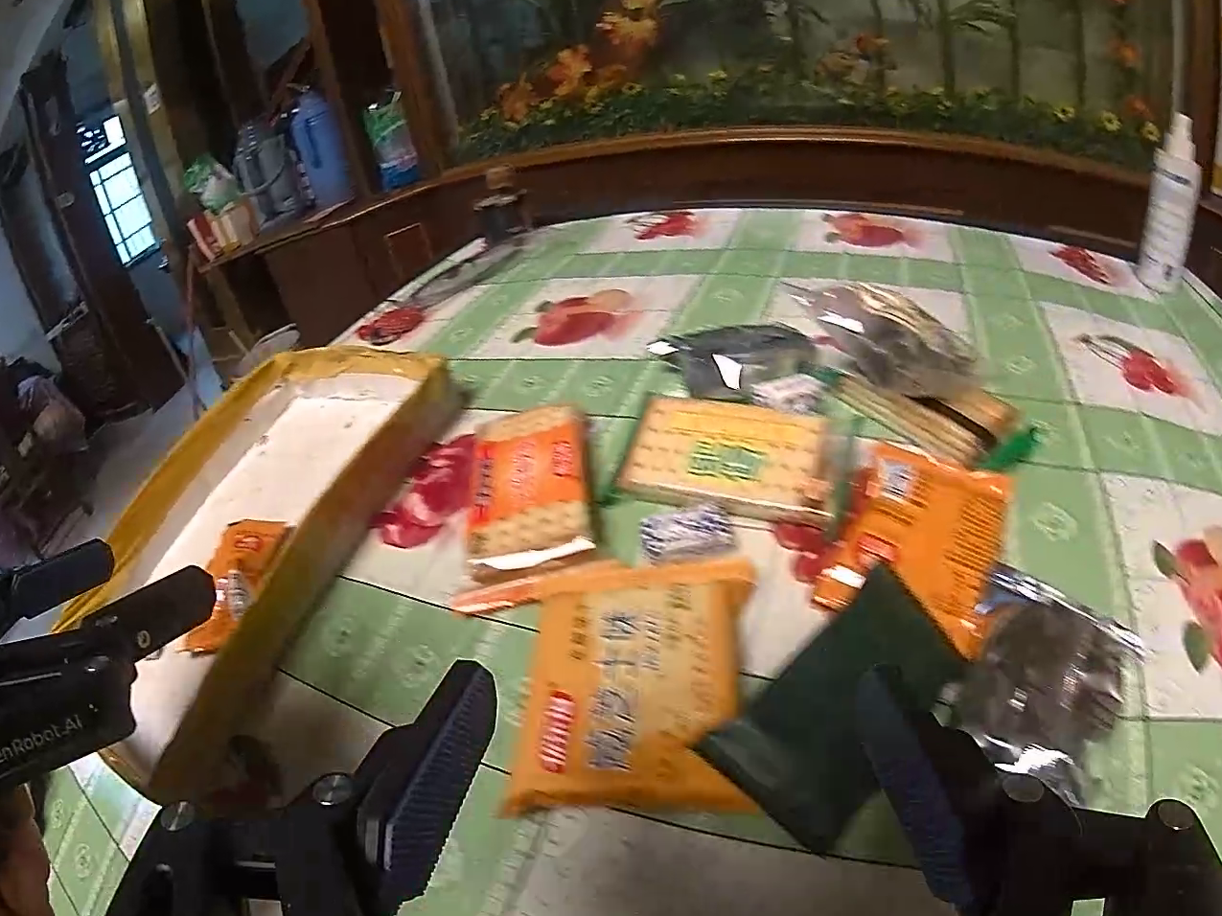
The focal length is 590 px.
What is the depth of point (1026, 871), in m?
0.054
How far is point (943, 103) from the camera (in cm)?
88.8
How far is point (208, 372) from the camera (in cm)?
186.0
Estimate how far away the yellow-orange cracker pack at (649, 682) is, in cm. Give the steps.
Actual size ≈ 6.9 cm
Endpoints: (529, 681), (739, 684)
Size in pixels = √((739 - 529)² + (684 - 681)²) = 210 px
Distance from the camera = focal length · actual size / size in pixels = 590 · 6.9 / 210 = 19.4 cm
